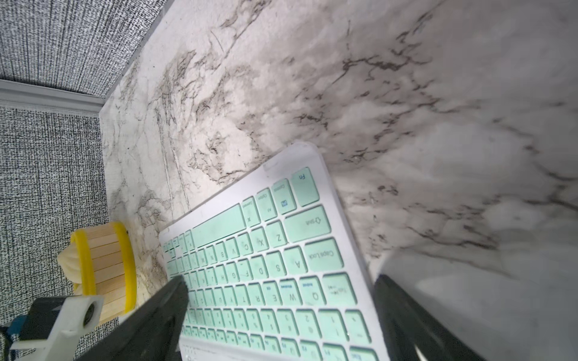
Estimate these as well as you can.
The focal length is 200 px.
the point at 99,272 vs the point at 323,114 nearer ... The point at 323,114
the point at 79,303 distance to camera ... 191 millimeters
the point at 323,114 ↔ the point at 43,149 distance ... 610 millimeters
spatial distance the point at 79,303 to the point at 523,344 ... 307 millimeters
